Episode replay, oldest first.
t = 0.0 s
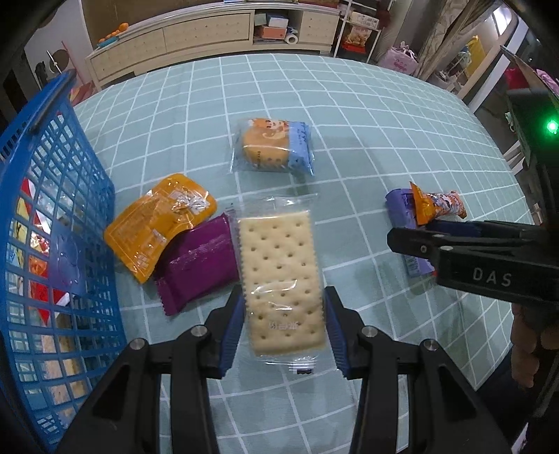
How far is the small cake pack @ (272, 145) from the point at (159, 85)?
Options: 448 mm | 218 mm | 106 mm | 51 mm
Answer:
218 mm
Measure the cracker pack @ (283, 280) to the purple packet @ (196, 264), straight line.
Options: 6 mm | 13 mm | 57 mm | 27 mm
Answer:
57 mm
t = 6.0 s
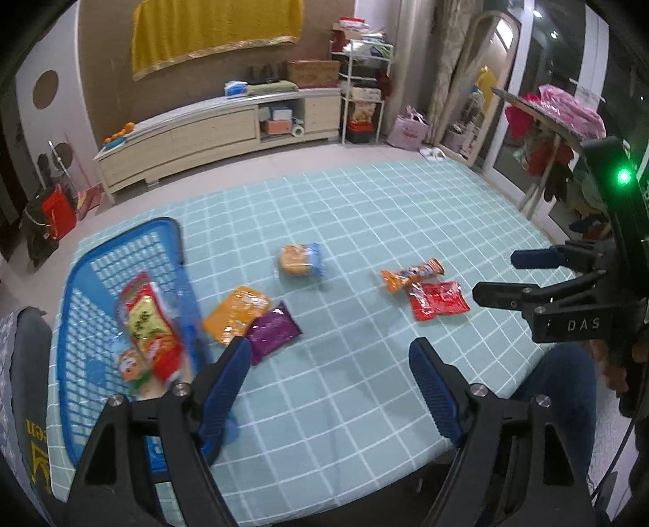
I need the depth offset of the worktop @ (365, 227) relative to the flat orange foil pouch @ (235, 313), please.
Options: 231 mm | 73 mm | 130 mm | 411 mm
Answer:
130 mm
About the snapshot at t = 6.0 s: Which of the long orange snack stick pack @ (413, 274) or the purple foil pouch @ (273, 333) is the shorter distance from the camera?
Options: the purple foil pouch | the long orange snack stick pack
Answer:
the purple foil pouch
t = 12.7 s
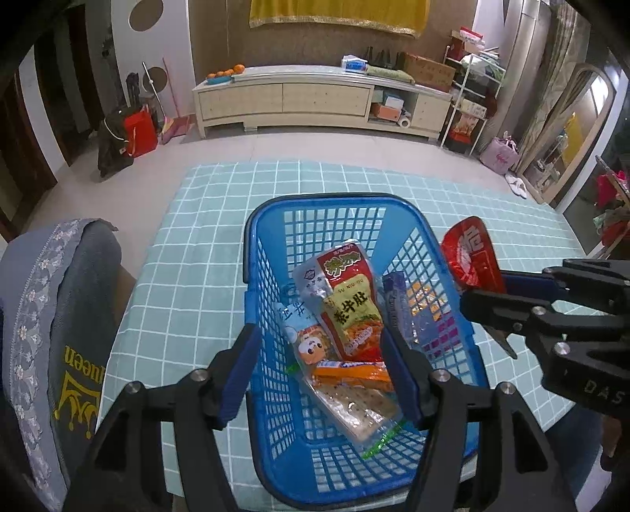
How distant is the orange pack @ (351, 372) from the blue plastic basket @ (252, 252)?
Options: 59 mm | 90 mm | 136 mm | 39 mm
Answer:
136 mm
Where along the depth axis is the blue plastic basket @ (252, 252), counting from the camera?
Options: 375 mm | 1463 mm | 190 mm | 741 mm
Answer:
190 mm
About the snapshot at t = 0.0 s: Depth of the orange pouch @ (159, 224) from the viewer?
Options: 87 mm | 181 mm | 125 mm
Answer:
125 mm
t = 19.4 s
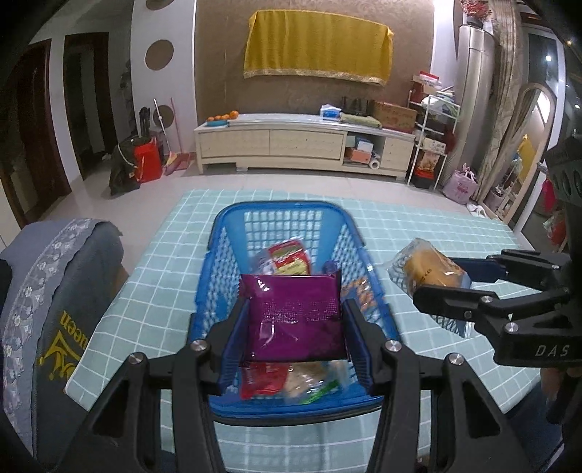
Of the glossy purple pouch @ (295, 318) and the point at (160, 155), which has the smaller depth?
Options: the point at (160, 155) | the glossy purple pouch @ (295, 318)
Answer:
the glossy purple pouch @ (295, 318)
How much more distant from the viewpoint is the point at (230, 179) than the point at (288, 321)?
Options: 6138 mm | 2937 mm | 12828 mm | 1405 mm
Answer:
1405 mm
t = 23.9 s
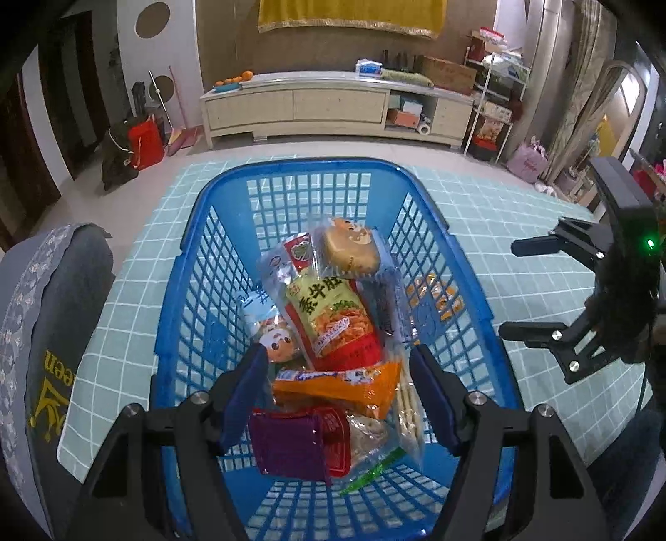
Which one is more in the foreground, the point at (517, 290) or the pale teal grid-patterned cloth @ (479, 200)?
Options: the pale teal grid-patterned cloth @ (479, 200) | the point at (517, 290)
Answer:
the point at (517, 290)
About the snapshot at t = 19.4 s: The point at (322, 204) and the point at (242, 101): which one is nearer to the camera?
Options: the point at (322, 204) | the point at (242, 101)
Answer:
the point at (322, 204)
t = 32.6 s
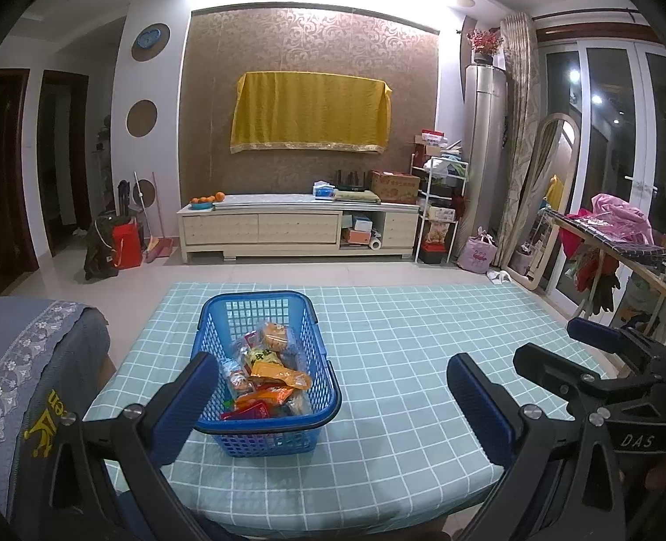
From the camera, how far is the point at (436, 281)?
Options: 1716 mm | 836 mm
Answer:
1716 mm
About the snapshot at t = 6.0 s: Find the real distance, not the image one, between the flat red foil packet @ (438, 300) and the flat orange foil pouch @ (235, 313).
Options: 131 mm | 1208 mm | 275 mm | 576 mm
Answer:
275 mm
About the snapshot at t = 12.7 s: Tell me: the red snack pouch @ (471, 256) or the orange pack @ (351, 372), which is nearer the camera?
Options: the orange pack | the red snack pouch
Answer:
the red snack pouch
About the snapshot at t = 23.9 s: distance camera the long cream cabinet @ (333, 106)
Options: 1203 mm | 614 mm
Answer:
1203 mm
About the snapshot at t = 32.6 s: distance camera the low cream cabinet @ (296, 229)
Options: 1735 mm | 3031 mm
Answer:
1735 mm
